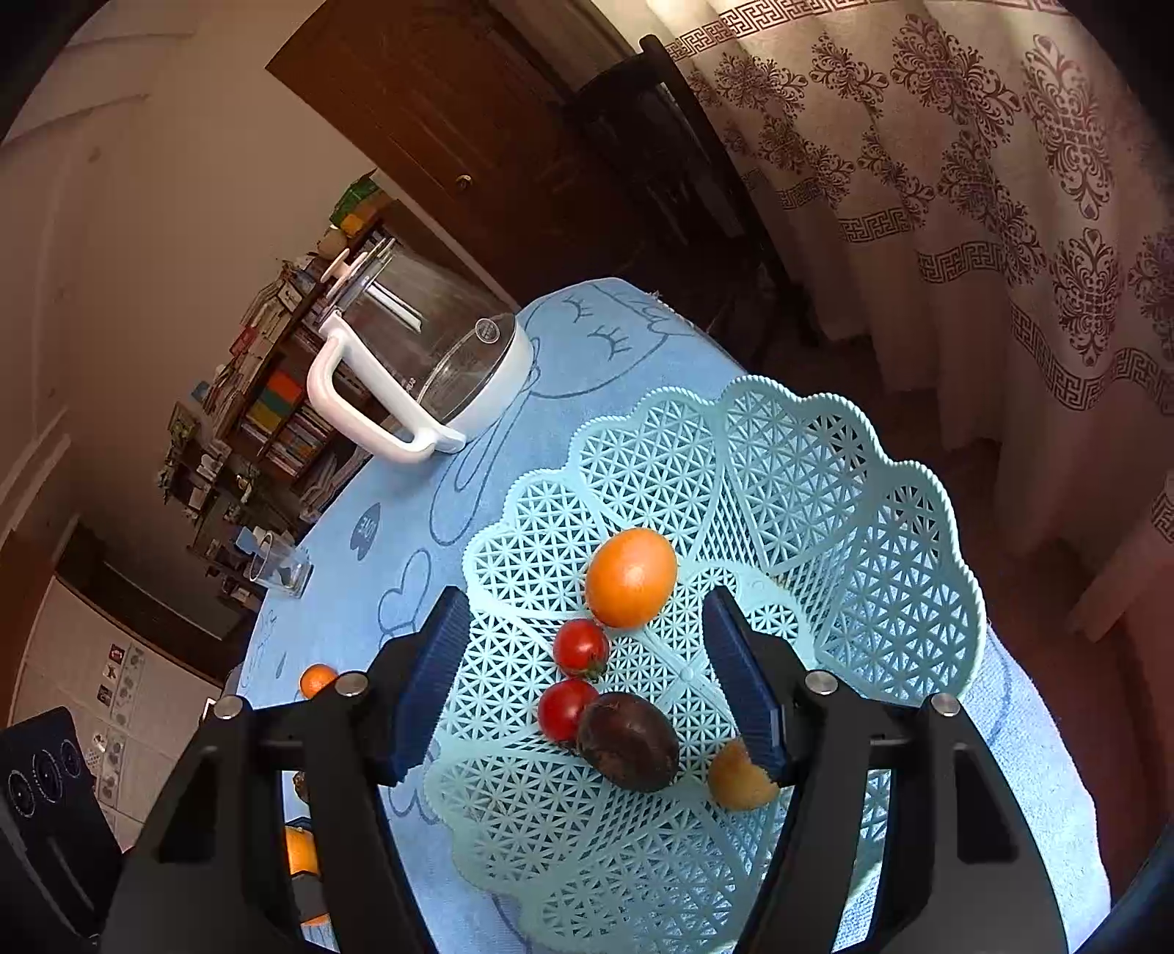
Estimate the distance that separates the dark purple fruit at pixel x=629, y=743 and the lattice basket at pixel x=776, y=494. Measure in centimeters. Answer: 11.0
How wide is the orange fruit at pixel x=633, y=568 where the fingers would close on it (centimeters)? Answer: 3.7
